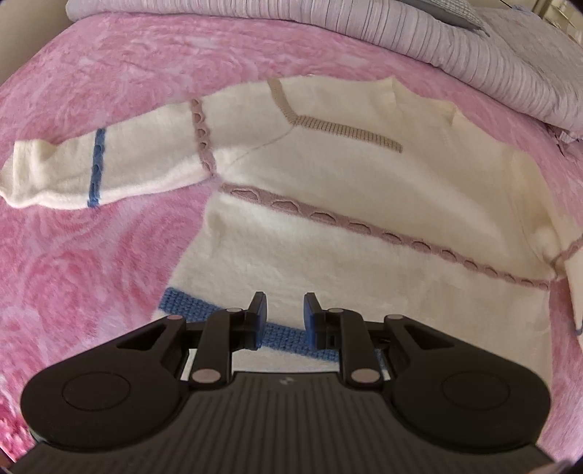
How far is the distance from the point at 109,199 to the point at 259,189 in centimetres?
16.1

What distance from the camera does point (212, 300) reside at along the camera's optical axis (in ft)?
0.681

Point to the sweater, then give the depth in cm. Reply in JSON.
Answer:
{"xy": [328, 204], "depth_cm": 25.9}

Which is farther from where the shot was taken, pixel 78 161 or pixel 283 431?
pixel 78 161

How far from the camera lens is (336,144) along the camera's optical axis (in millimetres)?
294

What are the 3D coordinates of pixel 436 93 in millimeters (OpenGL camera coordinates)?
(280, 261, -396)

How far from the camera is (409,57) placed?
44.2cm

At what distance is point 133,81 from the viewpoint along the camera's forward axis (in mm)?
344

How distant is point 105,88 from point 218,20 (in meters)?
0.289

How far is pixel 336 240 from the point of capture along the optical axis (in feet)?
0.796

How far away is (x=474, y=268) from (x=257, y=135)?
0.935 ft

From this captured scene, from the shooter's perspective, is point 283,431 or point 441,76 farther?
point 441,76

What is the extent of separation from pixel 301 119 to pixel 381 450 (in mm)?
324

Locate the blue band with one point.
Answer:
(190,303)

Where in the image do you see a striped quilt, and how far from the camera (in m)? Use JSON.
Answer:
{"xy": [419, 37], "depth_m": 0.385}

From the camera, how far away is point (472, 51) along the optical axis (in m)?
0.365

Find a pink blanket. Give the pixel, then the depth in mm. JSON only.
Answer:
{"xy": [109, 91], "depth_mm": 331}

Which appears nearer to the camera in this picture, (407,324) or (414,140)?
(407,324)

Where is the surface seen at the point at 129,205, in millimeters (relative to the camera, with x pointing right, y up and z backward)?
(-158, 31, -248)

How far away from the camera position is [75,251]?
0.216 metres

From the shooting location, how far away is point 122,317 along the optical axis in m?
0.196
